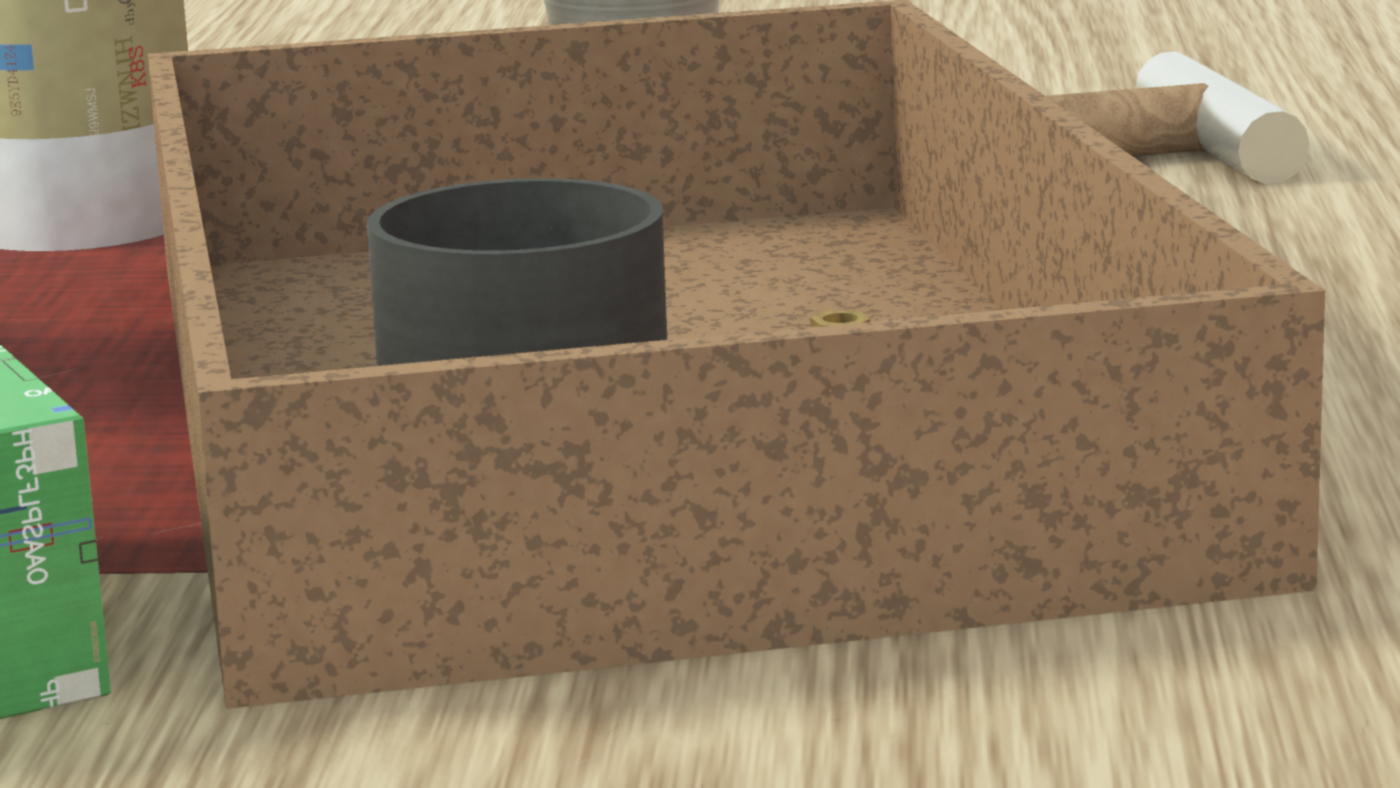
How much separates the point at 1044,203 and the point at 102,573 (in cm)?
30.0

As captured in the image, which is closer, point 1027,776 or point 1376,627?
point 1027,776

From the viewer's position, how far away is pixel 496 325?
74.3 centimetres

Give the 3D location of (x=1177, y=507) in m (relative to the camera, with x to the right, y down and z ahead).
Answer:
(0.113, 0.027, 0.735)

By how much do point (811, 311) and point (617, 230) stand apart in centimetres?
18.9

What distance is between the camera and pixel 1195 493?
0.735 metres

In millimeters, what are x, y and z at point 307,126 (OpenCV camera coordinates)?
(-132, -90, 1046)

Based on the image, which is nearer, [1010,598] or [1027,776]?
[1027,776]

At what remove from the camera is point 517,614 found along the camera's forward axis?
2.331ft

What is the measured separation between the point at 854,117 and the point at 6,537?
1.513 ft

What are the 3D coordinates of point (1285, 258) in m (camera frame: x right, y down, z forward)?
(0.193, -0.045, 1.029)

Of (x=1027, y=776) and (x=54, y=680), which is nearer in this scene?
(x=1027, y=776)

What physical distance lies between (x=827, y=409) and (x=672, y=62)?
37.4cm

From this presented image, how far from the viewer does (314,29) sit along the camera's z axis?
145.7cm

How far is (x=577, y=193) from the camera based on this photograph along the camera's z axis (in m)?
0.801

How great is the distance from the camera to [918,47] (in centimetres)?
104.1

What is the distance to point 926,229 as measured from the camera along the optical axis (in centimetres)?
105.3

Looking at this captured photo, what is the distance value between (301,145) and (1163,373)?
41.1 cm

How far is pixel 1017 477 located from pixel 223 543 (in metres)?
0.183

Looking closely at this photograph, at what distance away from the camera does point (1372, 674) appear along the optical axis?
70.2 cm

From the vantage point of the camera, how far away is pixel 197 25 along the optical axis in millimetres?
1476
